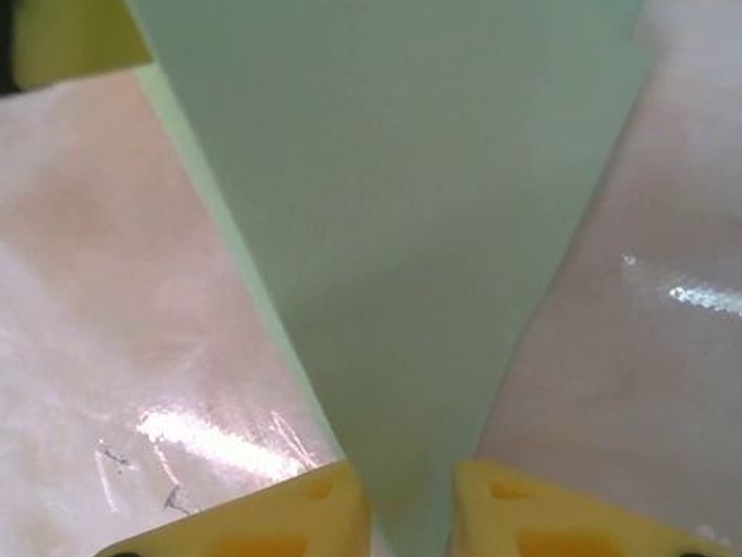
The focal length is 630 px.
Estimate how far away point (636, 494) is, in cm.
10.0
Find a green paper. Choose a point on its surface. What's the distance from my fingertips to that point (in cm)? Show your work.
Where the fingertips would meet: at (413, 488), depth ≈ 9.3 cm
Green paper: at (406, 102), depth ≈ 9.8 cm
Ahead = object depth − fingertip depth = 9.8 − 9.3 = 0.5 cm
Right of the fingertips ≈ -0.1 cm
Down from the fingertips ≈ -5.9 cm
Straight-line distance = √(ahead² + right² + down²) = √(0.5² + (-0.1)² + (-5.9)²) = 5.9 cm
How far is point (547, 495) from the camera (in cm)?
7.6
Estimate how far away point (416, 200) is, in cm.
10.0
